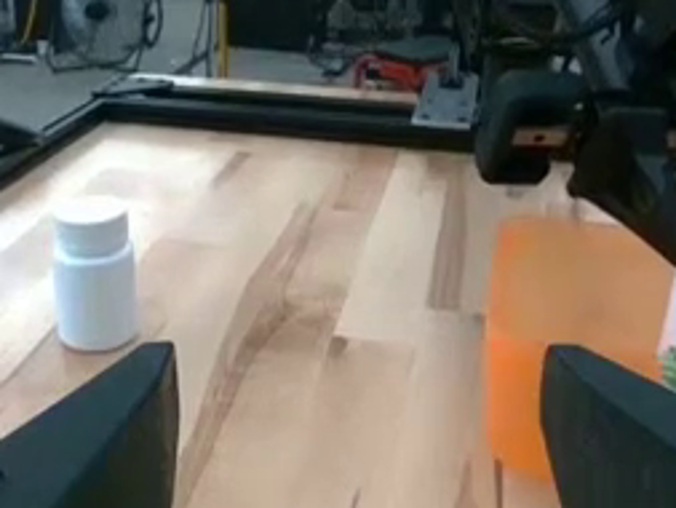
<question>How far off is the surface at [1, 434] from whoever took this picture?
a: 0.35m
b: 0.11m
c: 0.20m
d: 0.06m</question>
<answer>a</answer>
<question>How far off is the surface at [76, 78] from whoever took this picture?
a: 3.27m
b: 2.17m
c: 4.93m
d: 7.43m</question>
<answer>a</answer>
<question>How far off is the surface at [76, 479] from whoever took this picture?
a: 0.07m
b: 0.04m</question>
<answer>a</answer>
